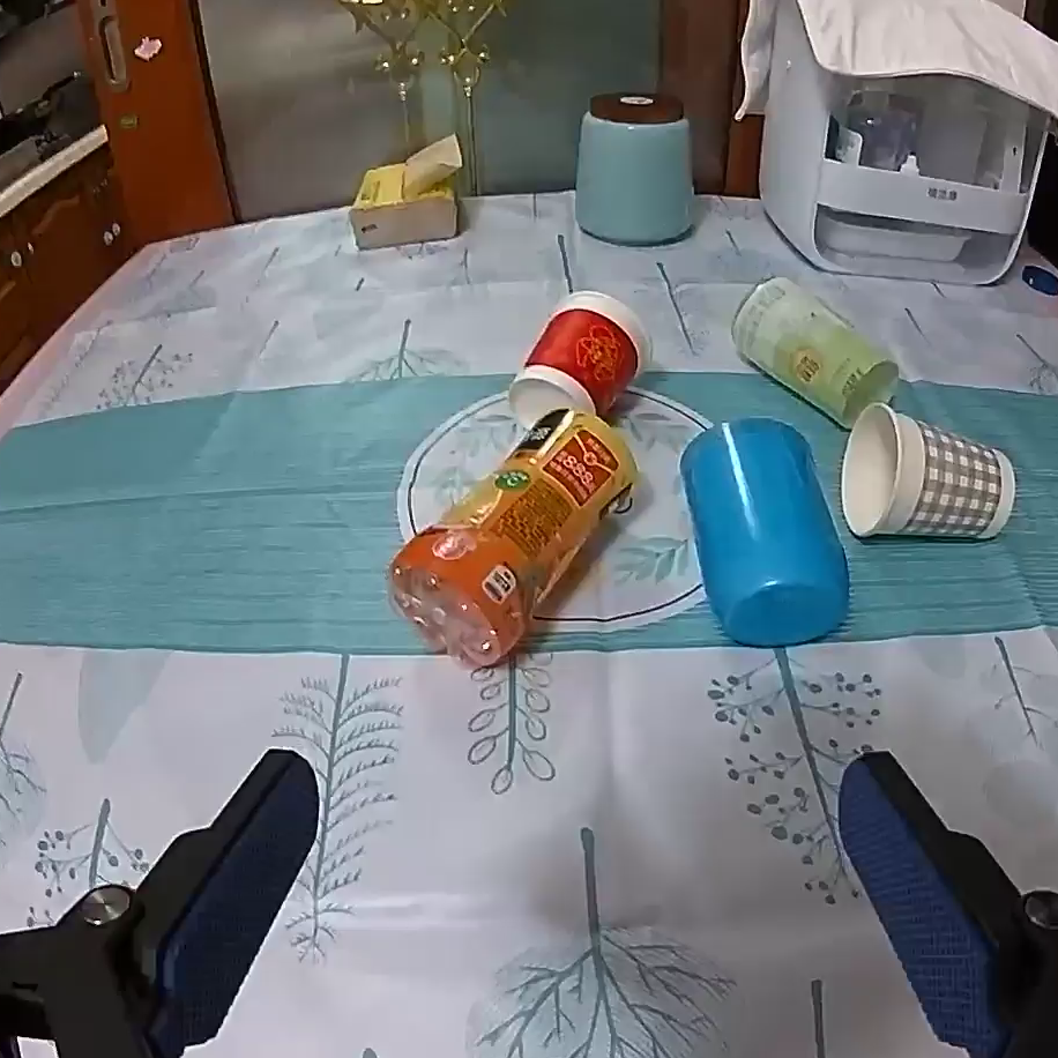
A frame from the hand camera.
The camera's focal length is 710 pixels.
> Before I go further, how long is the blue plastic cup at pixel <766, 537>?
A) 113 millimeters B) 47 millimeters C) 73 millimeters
A)
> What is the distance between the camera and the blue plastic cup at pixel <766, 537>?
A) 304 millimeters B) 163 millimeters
A)
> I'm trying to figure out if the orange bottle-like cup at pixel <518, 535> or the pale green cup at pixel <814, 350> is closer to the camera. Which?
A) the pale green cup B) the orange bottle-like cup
B)
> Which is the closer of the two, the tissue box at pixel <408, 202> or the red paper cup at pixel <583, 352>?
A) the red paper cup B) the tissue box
A)
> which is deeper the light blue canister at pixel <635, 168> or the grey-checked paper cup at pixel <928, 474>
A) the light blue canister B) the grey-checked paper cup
A)
